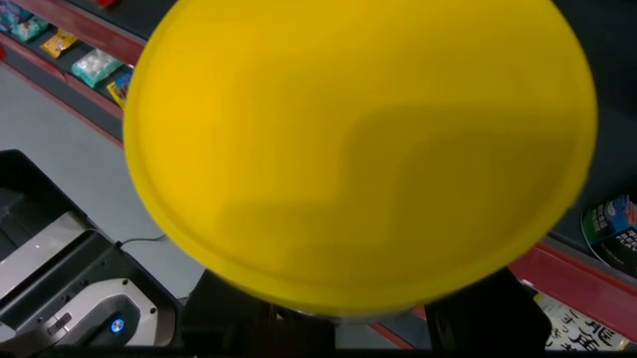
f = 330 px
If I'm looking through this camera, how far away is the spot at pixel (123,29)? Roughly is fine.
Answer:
Approximately 41 cm.
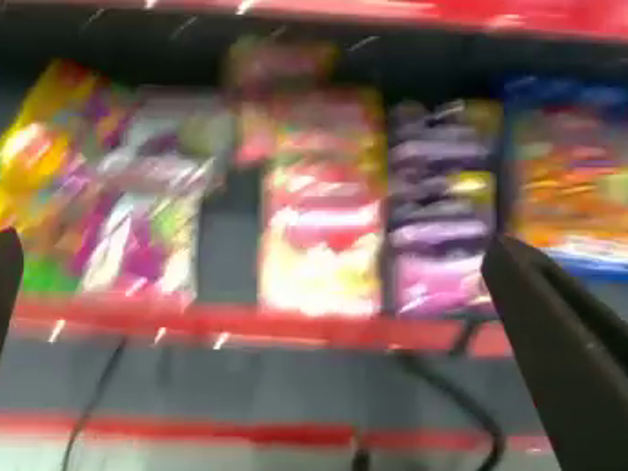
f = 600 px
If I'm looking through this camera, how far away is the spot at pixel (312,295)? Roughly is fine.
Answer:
Approximately 59 cm.
